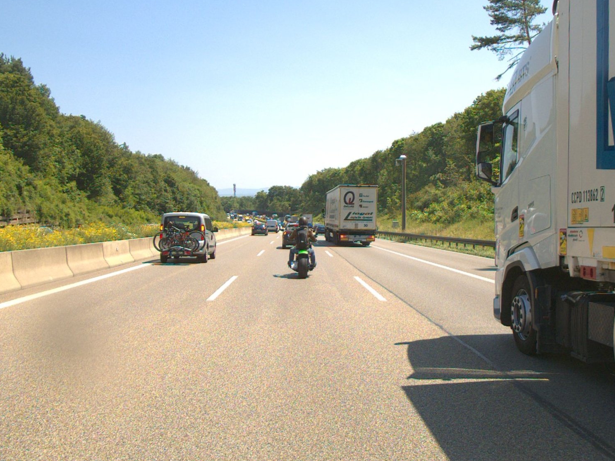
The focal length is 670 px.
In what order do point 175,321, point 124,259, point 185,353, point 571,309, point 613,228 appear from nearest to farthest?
1. point 613,228
2. point 571,309
3. point 185,353
4. point 175,321
5. point 124,259

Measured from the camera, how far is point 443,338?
9.02 metres

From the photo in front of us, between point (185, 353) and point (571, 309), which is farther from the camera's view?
point (185, 353)

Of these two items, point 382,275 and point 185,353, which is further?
point 382,275

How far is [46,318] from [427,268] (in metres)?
15.5

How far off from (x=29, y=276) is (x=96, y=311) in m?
4.74

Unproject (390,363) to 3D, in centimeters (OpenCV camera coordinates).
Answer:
(93, 142, 754)

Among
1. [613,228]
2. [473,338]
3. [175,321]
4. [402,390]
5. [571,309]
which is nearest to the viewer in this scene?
[613,228]

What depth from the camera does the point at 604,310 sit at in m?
6.13

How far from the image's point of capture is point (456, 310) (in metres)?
12.1

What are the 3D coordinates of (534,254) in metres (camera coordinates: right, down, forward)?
(2.70, 0.28, 7.92)

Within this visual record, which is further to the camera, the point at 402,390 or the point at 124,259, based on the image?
the point at 124,259

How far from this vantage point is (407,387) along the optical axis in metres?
6.43

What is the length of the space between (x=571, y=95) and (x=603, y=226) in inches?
57.6

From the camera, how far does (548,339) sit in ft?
23.8

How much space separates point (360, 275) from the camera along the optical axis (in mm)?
19888

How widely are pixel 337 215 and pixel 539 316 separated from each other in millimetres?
39247

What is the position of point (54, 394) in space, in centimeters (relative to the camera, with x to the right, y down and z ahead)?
(-227, 141, 603)

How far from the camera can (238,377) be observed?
6669 mm

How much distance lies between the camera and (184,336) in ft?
29.8

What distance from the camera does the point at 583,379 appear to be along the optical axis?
264 inches

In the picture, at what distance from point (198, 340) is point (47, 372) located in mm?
2213

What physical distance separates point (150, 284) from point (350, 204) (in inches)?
1125
